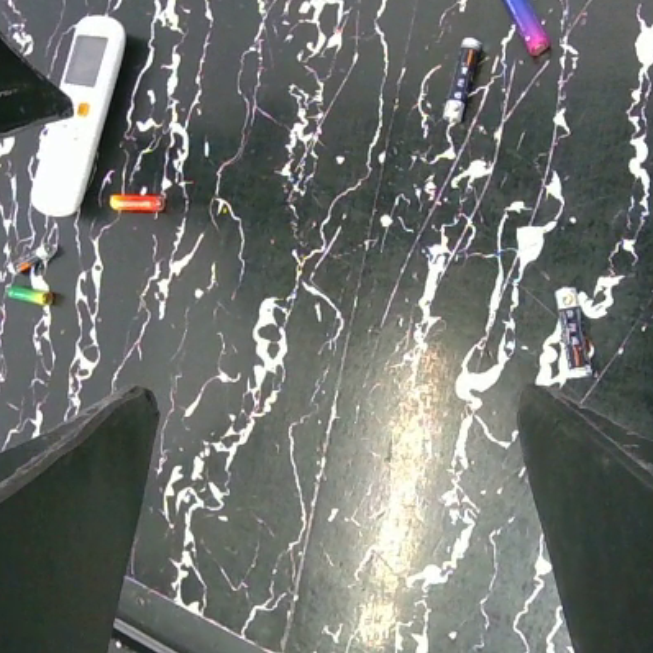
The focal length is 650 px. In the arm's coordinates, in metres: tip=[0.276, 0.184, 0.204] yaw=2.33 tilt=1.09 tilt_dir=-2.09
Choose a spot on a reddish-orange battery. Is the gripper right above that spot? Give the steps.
Reddish-orange battery: pixel (130, 204)
Where the gripper would land: (532, 406)
Error right in the picture ~ -0.258 m
Error up in the picture ~ 0.141 m
Picture right, in the arm's axes = (cos(yaw), sin(yaw)) = (cos(2.33), sin(2.33)) = (-0.688, 0.725)
Picture up, in the arm's axes = (-sin(yaw), cos(yaw)) = (-0.725, -0.688)
Move = error right * picture right + error up * picture up = -0.258 * (-0.688, 0.725) + 0.141 * (-0.725, -0.688) = (0.075, -0.284) m
New position = tip + move = (0.276, 0.184) + (0.075, -0.284) = (0.351, -0.100) m
Length of the move = sqrt(0.075**2 + (-0.284)**2) = 0.294 m
Lined up (within 0.02 m)? 0.294 >= 0.02, so no
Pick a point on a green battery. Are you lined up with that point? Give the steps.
Green battery: pixel (20, 294)
Where the gripper would land: (532, 406)
Error right in the picture ~ -0.374 m
Error up in the picture ~ 0.090 m
Picture right, in the arm's axes = (cos(yaw), sin(yaw)) = (cos(2.33), sin(2.33)) = (-0.688, 0.725)
Picture up, in the arm's axes = (-sin(yaw), cos(yaw)) = (-0.725, -0.688)
Move = error right * picture right + error up * picture up = -0.374 * (-0.688, 0.725) + 0.090 * (-0.725, -0.688) = (0.192, -0.333) m
New position = tip + move = (0.276, 0.184) + (0.192, -0.333) = (0.468, -0.149) m
Length of the move = sqrt(0.192**2 + (-0.333)**2) = 0.384 m
Lined up (within 0.02 m)? 0.384 >= 0.02, so no
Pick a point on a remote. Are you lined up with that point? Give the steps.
Remote: pixel (68, 148)
Where the gripper would land: (532, 406)
Error right in the picture ~ -0.303 m
Error up in the picture ~ 0.186 m
Picture right, in the arm's axes = (cos(yaw), sin(yaw)) = (cos(2.33), sin(2.33)) = (-0.688, 0.725)
Picture up, in the arm's axes = (-sin(yaw), cos(yaw)) = (-0.725, -0.688)
Move = error right * picture right + error up * picture up = -0.303 * (-0.688, 0.725) + 0.186 * (-0.725, -0.688) = (0.074, -0.348) m
New position = tip + move = (0.276, 0.184) + (0.074, -0.348) = (0.350, -0.164) m
Length of the move = sqrt(0.074**2 + (-0.348)**2) = 0.356 m
Lined up (within 0.02 m)? 0.356 >= 0.02, so no
